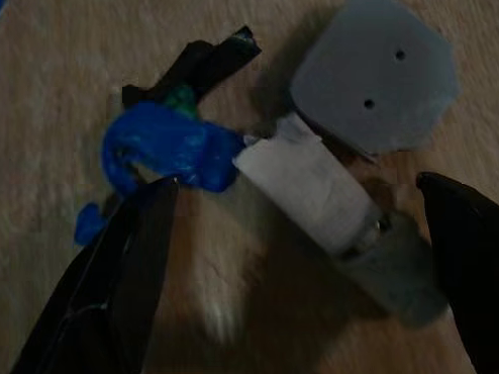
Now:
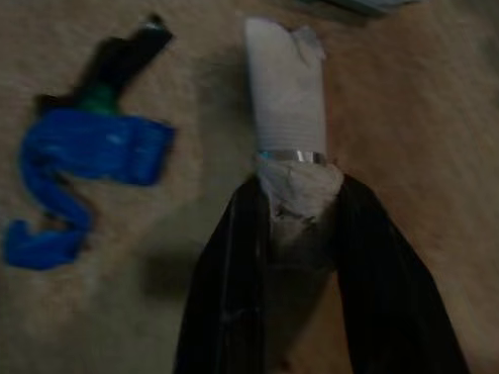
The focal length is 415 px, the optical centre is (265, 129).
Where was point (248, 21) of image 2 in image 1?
moved
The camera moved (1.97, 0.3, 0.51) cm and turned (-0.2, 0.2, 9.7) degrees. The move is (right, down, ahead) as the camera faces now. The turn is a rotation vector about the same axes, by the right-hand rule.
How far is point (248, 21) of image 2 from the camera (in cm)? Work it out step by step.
Same point in image 1: it moved, so can't triangulate
Depth ≈ 11.0 cm
